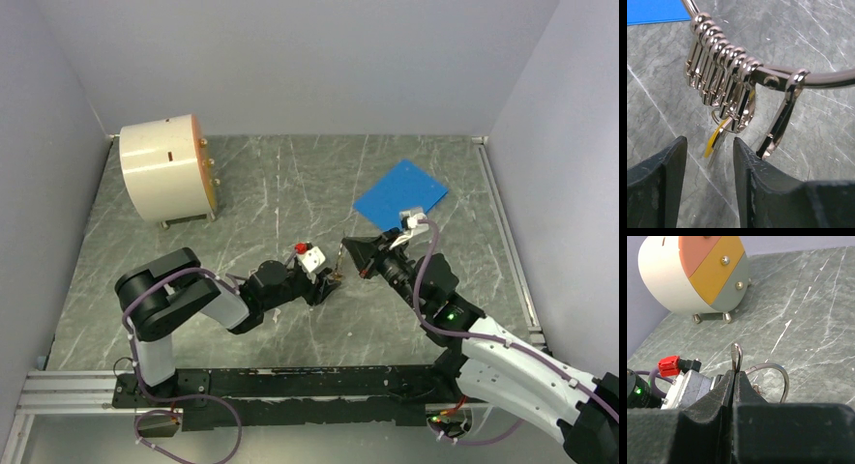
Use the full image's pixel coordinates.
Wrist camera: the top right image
Prompt: depth from camera for point 700,193
(A) 17.7 centimetres (B) 9.8 centimetres (C) 32.1 centimetres
Response: A

Prompt: Could you work out the distance between point 700,193 and point 823,155?
(A) 3.0 centimetres (B) 13.1 centimetres (C) 6.3 centimetres (D) 1.5 centimetres
Response: B

Prompt: depth of point 778,40
(A) 8.9 centimetres (B) 29.9 centimetres (C) 54.7 centimetres (D) 16.3 centimetres
Response: B

Prompt: Distance of point 823,155 from camera < 10 centimetres?
(A) Yes (B) No
Response: B

